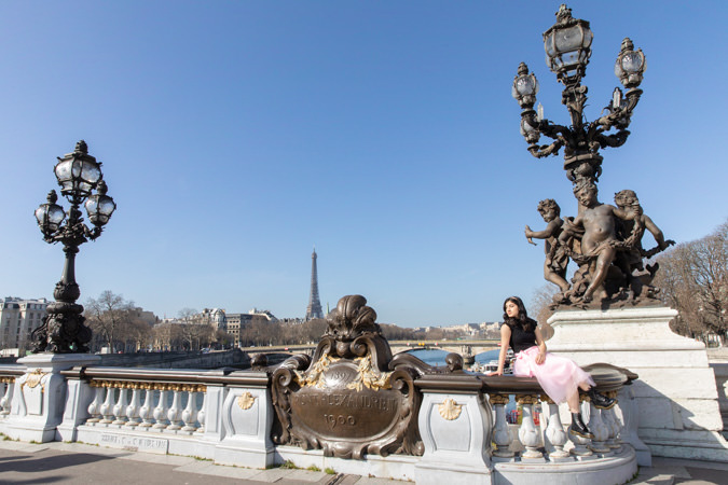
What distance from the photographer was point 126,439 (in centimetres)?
617

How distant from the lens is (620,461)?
4.35m

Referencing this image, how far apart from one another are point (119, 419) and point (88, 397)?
87 centimetres

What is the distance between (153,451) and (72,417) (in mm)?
1843

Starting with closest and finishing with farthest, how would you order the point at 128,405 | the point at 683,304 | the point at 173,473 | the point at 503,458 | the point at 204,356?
the point at 503,458
the point at 173,473
the point at 128,405
the point at 683,304
the point at 204,356

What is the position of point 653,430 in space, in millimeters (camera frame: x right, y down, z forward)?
(3753, 2443, 5824)

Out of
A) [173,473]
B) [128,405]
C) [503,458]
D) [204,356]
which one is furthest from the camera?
[204,356]

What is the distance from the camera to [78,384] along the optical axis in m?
6.88

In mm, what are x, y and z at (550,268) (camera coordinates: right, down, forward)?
(3175, 450, 7633)

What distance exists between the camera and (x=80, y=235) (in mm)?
7957

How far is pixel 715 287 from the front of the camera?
3831 centimetres

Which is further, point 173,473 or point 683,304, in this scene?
point 683,304

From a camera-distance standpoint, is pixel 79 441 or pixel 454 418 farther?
pixel 79 441

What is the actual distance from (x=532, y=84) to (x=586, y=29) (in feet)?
3.93

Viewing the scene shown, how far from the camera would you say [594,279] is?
21.8ft

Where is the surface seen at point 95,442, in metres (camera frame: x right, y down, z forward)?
(-3.87, 2.88, 6.46)

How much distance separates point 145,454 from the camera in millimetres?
5879

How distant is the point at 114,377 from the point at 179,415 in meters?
1.31

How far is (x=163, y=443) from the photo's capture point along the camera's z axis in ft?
19.3

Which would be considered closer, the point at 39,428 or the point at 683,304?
the point at 39,428

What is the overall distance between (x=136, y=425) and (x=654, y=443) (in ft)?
22.9

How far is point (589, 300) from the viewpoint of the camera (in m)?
6.74

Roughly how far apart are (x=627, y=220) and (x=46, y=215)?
32.1ft
